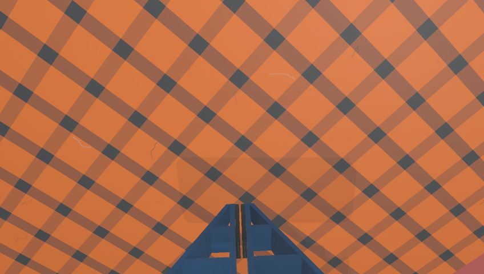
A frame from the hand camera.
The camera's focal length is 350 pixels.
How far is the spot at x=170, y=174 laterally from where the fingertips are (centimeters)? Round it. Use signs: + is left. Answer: 3
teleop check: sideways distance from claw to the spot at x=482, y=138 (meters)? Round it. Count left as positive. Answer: -0.11
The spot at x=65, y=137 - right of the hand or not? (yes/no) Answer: No.
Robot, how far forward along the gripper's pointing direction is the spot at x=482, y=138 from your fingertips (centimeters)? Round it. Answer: 4
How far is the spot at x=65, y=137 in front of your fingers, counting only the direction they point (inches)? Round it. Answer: 2
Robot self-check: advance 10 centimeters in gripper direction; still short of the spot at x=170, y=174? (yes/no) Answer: No.
